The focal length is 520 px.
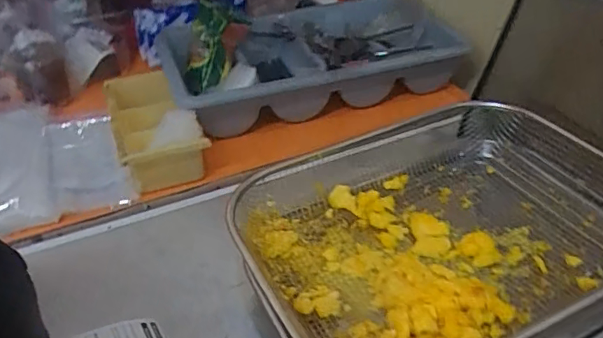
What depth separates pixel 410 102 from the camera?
3.046 ft

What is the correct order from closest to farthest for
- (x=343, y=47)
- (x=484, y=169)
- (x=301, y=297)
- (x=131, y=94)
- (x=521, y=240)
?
1. (x=301, y=297)
2. (x=521, y=240)
3. (x=484, y=169)
4. (x=131, y=94)
5. (x=343, y=47)

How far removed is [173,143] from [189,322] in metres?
0.285

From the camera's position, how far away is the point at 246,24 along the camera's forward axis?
917mm

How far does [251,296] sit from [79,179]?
330mm

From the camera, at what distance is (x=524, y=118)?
59.3 centimetres

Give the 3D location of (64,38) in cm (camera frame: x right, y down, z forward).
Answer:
(-45.1, -24.8, 98.6)

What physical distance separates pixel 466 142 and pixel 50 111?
0.674 meters

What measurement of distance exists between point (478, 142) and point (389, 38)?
0.401 metres

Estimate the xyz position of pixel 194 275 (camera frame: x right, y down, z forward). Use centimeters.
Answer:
(-11.9, 11.9, 58.1)

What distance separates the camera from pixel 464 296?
1.471ft

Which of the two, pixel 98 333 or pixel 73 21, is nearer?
pixel 98 333

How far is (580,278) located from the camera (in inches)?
18.44

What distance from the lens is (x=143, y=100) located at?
0.800 m

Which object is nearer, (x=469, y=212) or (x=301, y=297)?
(x=301, y=297)

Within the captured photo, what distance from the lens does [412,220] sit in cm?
54.9

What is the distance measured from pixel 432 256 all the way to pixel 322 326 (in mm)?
140

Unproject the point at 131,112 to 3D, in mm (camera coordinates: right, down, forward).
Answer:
(-262, -86, 797)

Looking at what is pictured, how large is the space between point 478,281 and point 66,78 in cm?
79.6

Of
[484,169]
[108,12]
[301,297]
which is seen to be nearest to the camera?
[301,297]

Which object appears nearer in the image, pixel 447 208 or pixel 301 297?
pixel 301 297

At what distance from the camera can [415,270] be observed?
48.8 centimetres

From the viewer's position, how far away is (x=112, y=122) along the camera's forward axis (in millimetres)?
815
